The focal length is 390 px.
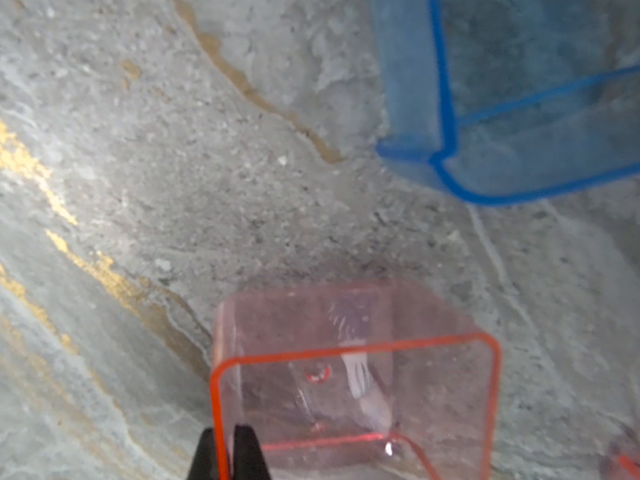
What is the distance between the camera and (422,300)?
0.103 meters

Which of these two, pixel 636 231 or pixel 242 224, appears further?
pixel 636 231

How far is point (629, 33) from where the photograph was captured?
9.5 cm

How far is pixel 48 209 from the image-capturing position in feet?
0.255

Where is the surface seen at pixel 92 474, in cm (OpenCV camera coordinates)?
(-6.5, 6.3, 10.2)

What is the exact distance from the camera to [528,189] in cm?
10.2

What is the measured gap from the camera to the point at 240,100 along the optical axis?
0.081 m

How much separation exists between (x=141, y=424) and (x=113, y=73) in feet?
0.278

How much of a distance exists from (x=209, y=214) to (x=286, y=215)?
1.8 centimetres

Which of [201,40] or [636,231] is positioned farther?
[636,231]

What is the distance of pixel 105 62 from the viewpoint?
0.072 m

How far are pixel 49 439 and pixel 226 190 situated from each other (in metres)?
0.083

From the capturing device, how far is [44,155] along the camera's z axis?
7.4 cm

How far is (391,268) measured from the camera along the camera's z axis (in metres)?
0.101

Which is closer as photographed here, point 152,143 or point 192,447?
point 152,143

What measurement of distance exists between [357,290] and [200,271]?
0.126 ft

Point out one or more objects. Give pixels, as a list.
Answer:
- clear blue tray (564,71)
- clear pink tray (353,401)

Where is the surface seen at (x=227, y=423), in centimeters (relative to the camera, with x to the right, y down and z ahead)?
(-2.5, 4.5, 10.0)
